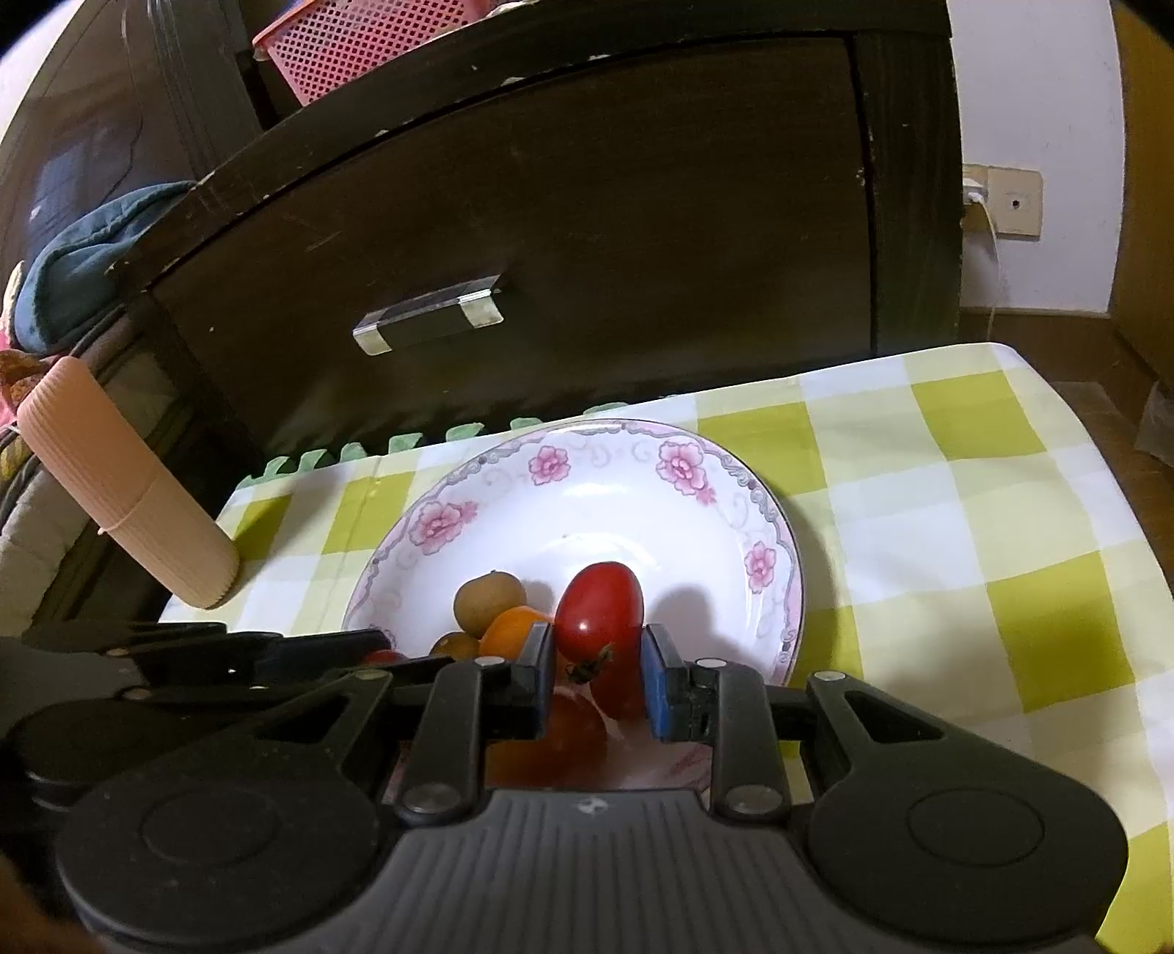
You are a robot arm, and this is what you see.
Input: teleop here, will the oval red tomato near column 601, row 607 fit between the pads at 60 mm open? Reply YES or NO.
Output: YES
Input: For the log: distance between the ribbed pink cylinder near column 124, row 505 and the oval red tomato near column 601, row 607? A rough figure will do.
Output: 288 mm
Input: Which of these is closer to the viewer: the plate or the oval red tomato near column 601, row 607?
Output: The oval red tomato
